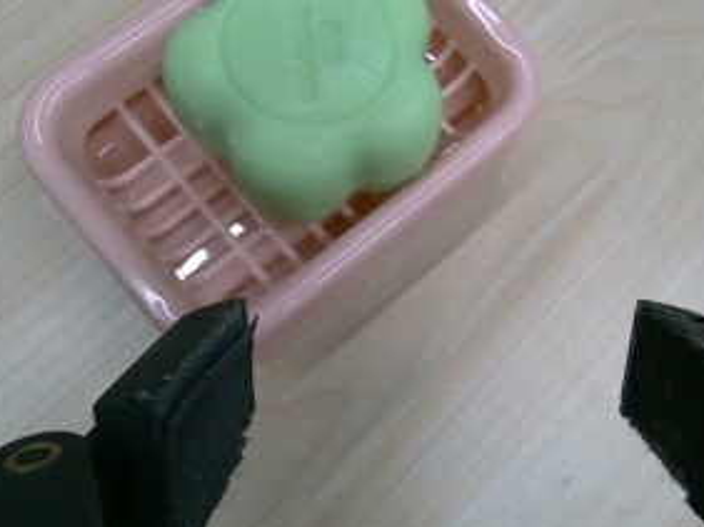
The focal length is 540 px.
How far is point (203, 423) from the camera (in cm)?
7.4
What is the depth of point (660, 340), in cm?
8.6
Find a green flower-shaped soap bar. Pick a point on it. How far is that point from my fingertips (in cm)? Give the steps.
Where the fingertips would meet: at (438, 336), depth: about 11.4 cm
Green flower-shaped soap bar: at (300, 83), depth: about 11.8 cm
Forward = object depth - fingertip depth = 11.8 - 11.4 = 0.4 cm
Right of the fingertips: about -2.9 cm
Down from the fingertips: about -5.5 cm
Distance = sqrt(forward^2 + right^2 + down^2) = sqrt(0.4^2 + (-2.9)^2 + (-5.5)^2) = 6.2 cm
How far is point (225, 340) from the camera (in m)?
0.082
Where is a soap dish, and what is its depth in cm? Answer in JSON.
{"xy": [158, 211], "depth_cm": 14.6}
